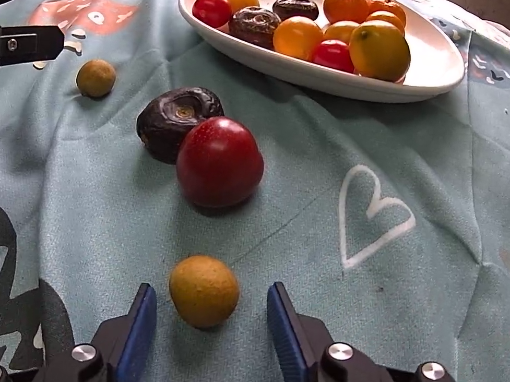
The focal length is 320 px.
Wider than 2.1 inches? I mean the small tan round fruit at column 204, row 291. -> no
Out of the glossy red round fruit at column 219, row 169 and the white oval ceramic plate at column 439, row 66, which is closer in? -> the glossy red round fruit
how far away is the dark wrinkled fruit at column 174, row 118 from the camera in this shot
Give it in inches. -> about 6.3 inches
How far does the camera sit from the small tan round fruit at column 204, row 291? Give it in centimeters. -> about 10.8 centimeters
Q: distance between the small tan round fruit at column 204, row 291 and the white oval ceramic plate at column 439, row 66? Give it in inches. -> about 10.7 inches
